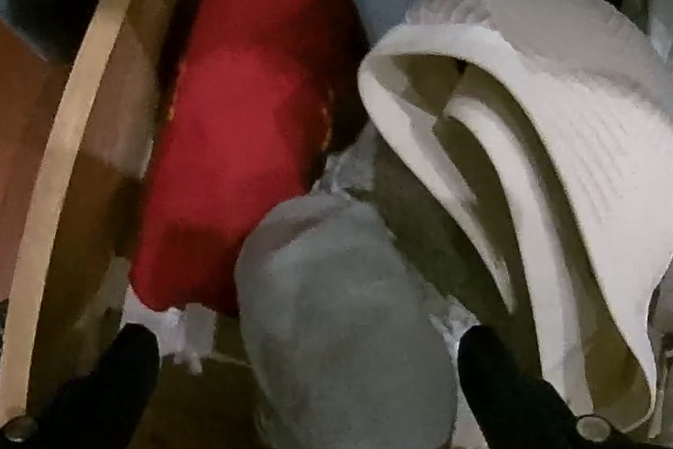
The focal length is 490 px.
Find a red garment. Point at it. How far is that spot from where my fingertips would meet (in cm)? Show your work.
Where the fingertips would meet: pixel (307, 322), depth: about 13.1 cm
Red garment: pixel (272, 43), depth: about 14.2 cm
Ahead = object depth - fingertip depth = 14.2 - 13.1 = 1.1 cm
Right of the fingertips: about -1.0 cm
Down from the fingertips: about -8.1 cm
Distance = sqrt(ahead^2 + right^2 + down^2) = sqrt(1.1^2 + (-1.0)^2 + (-8.1)^2) = 8.2 cm
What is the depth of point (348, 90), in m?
0.17
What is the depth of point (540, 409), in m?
0.07
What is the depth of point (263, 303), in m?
0.11
